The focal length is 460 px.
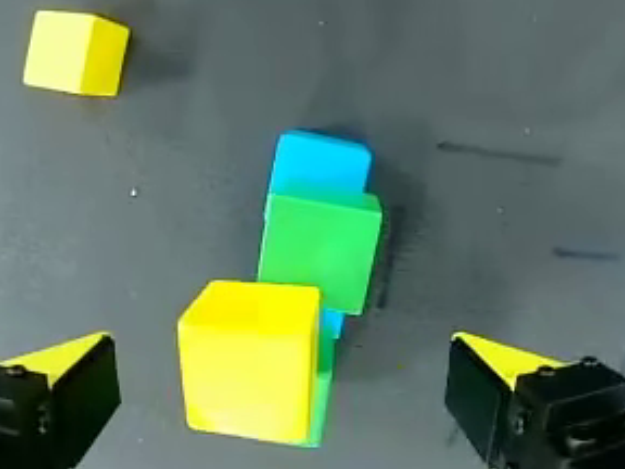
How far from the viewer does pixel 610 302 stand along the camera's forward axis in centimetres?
17.7

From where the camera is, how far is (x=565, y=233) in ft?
0.56

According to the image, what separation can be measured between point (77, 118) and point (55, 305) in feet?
0.31

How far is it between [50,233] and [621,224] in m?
0.26

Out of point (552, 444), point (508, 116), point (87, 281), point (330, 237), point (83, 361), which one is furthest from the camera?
point (87, 281)

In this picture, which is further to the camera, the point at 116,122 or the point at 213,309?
the point at 116,122

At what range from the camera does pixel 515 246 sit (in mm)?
176

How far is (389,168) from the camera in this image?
0.17 meters

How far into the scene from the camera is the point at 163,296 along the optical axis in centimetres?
19.7

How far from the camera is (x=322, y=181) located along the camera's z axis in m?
0.15

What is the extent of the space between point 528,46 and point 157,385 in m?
0.23

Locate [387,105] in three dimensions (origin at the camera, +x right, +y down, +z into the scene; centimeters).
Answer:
(2.9, -4.8, 16.7)

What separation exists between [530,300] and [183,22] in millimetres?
186

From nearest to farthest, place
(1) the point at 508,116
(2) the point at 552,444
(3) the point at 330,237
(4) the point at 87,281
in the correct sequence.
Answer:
(2) the point at 552,444 < (3) the point at 330,237 < (1) the point at 508,116 < (4) the point at 87,281

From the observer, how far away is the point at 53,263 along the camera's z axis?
20.0 cm

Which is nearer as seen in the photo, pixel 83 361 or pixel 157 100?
pixel 83 361

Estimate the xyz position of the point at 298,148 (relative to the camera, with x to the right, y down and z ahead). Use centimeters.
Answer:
(-0.4, -2.7, 14.5)

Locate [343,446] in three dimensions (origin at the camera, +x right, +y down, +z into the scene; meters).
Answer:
(0.016, 0.104, 0.208)

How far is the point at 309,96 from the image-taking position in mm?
169

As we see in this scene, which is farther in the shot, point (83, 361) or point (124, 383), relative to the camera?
point (124, 383)

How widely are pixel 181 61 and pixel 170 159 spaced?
0.04 metres

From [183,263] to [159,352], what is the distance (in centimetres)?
4.9

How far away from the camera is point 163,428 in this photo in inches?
8.54
